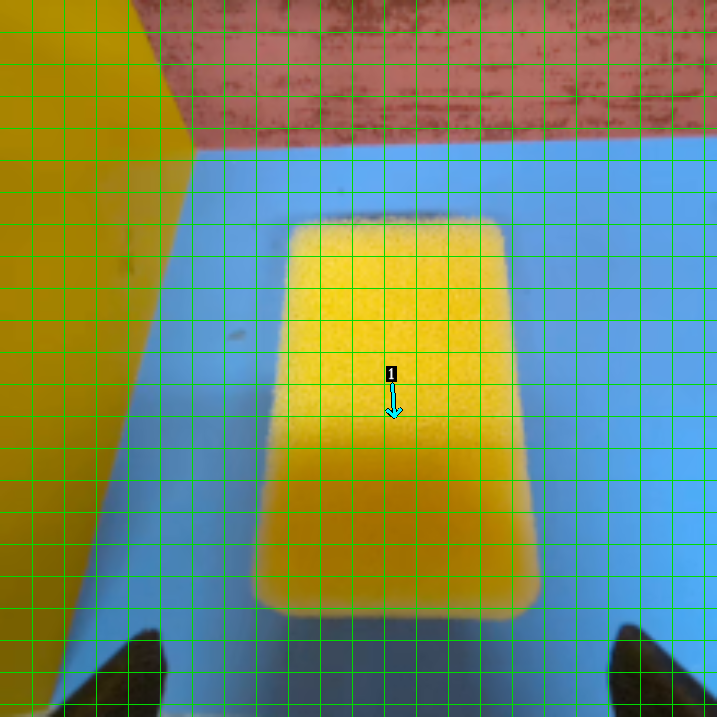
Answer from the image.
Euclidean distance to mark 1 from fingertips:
6 cm
